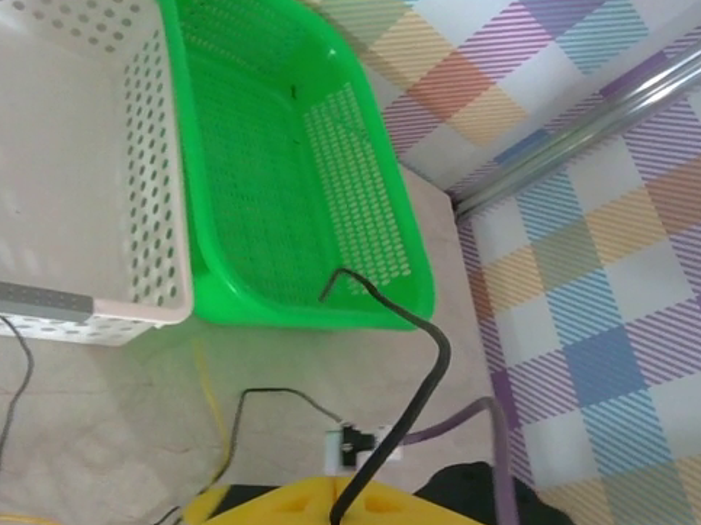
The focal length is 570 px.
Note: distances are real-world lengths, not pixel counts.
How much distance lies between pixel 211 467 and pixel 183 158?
226mm

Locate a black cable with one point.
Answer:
(441,358)

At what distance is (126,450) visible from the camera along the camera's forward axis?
369mm

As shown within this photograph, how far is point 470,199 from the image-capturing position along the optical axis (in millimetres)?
964

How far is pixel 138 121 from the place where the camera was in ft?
1.517

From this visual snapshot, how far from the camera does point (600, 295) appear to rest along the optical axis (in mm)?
779

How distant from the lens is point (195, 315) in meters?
0.462

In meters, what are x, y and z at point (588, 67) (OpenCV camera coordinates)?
(0.317, -0.260, 0.781)

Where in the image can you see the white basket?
(158,190)

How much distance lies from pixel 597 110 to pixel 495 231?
0.748ft

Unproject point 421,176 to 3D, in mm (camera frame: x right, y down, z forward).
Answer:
(114, -138, 929)

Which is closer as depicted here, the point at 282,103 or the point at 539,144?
the point at 282,103

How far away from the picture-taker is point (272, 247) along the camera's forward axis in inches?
21.99

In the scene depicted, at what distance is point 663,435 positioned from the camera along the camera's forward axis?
66.6cm

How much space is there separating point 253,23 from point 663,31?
51.8 centimetres

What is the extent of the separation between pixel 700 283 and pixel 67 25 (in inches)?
28.62

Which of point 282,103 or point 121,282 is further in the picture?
point 282,103

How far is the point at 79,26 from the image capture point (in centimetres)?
47.2

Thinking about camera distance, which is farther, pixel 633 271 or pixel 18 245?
pixel 633 271
